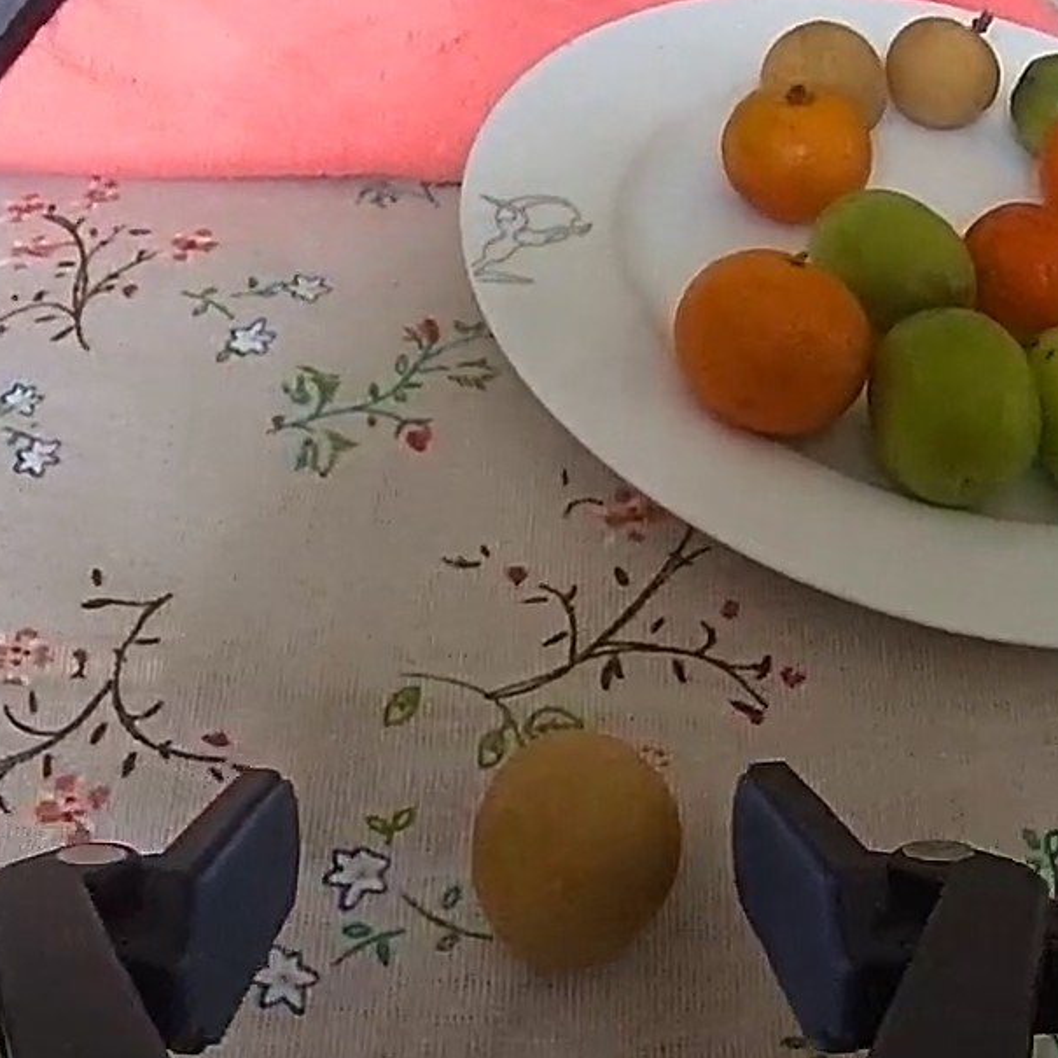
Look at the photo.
1. how far is the loose brown longan @ x=577, y=852 from the pink towel @ x=263, y=44 in real life
Measure in mm. A rough figure will do.
205
2. what is distance of the white plate to the camera
Measure in mm. A rough figure will do.
261
3. How wide do my fingers need to spread to hold the loose brown longan (mm)? A rough figure will do.
27
4. What's nearer the camera in this picture, the pink towel or the loose brown longan?
loose brown longan
